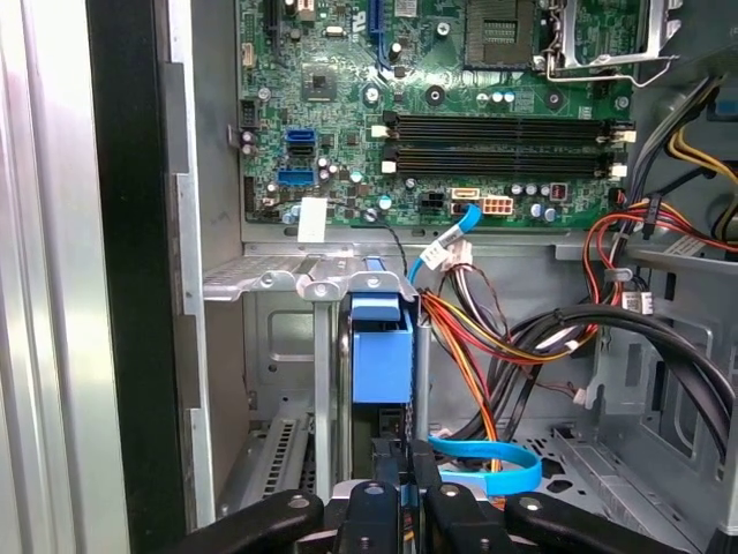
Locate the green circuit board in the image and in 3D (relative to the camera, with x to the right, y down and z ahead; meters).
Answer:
(438, 104), at (0.044, -0.112, 0.285)

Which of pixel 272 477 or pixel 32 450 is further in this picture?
pixel 32 450

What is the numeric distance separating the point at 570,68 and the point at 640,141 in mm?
73

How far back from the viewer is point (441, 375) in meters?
0.33

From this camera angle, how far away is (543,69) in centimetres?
28.4

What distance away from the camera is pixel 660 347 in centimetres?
23.5

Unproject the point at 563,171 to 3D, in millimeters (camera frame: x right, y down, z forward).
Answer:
(125, -72, 291)

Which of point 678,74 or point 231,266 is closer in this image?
point 231,266

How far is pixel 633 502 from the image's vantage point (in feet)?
0.82

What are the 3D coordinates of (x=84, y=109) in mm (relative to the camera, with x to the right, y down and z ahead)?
(-187, -114, 297)

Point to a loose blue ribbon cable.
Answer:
(525,474)

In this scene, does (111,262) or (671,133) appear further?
(671,133)

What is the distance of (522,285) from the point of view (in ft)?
1.05

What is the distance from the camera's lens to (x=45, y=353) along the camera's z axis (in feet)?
1.06

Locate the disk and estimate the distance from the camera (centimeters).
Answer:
(381, 359), 16.4 centimeters

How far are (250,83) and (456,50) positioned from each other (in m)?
0.13

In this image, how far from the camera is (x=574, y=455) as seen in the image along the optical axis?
0.968 feet

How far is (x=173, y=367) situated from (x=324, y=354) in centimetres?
5.1

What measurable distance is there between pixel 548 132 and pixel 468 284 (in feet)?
0.35

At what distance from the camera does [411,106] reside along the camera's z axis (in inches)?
11.26
